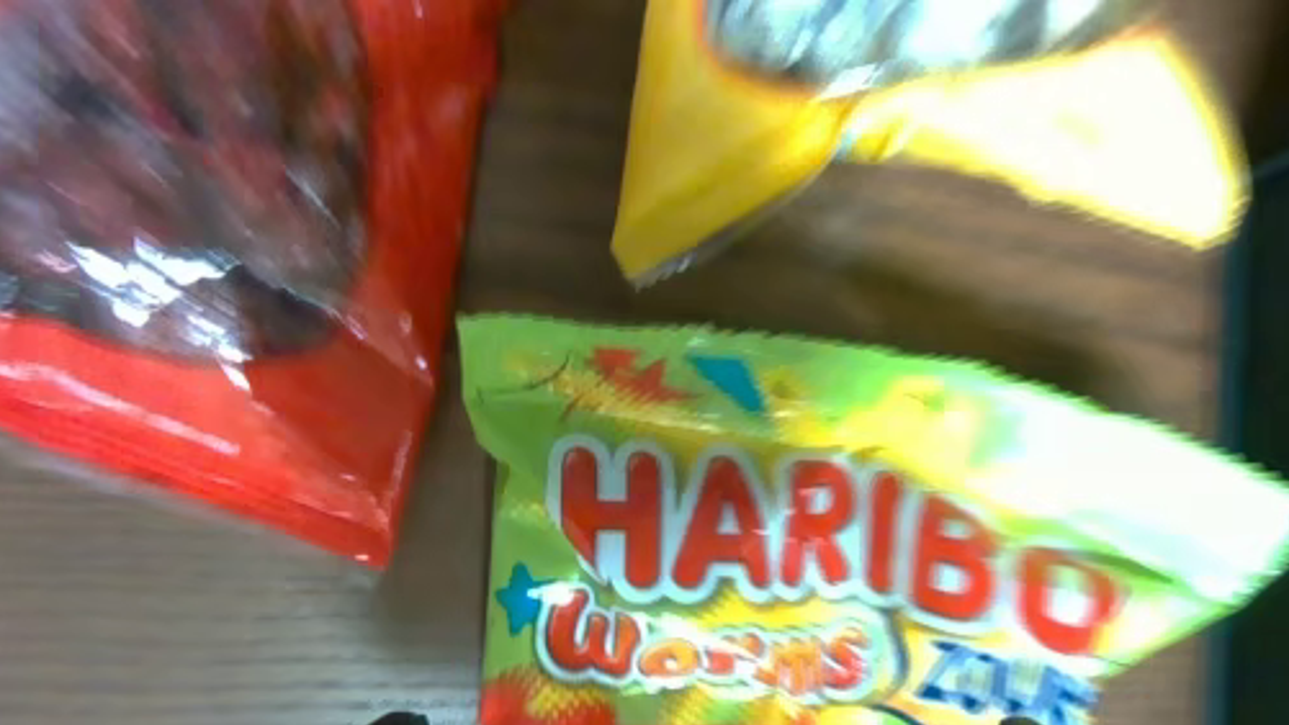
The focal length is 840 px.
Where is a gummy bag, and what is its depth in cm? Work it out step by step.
Location: (842, 543)
Opposite edges: (486, 619), (1196, 627)
Size in pixels = sqrt((1196 - 486)**2 + (627 - 619)**2) = 710 px
True size ~ 12.8 cm
Depth = focal length * true size / size in pixels = 840 * 12.8 / 710 = 15.1 cm
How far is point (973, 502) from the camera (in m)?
0.14
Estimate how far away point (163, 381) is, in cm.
13.1
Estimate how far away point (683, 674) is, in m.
0.15
